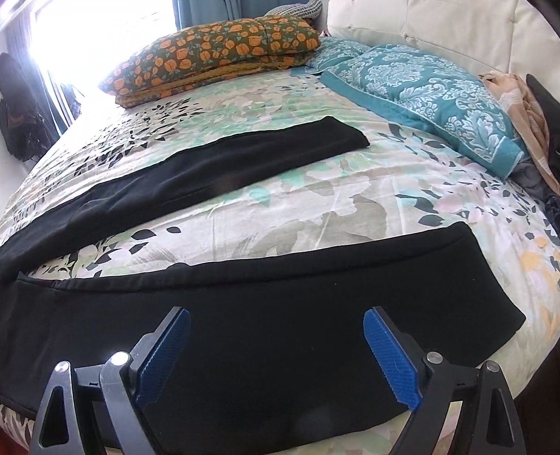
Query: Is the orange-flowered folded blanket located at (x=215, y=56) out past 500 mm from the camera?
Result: Yes
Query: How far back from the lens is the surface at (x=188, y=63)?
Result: Maybe 713 mm.
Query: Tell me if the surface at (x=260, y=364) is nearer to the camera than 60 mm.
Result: No
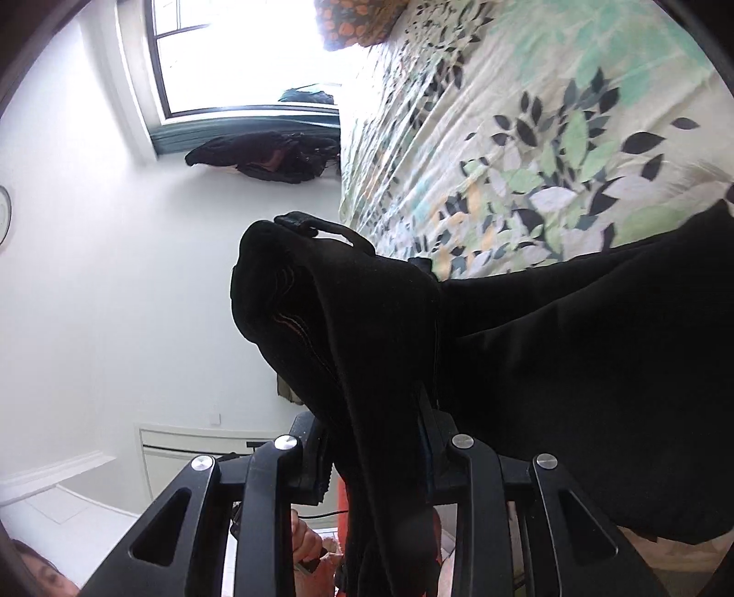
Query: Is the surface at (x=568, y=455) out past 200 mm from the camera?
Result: No
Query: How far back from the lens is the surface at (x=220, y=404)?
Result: Maybe 1887 mm.
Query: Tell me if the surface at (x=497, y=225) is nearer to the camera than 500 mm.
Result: Yes
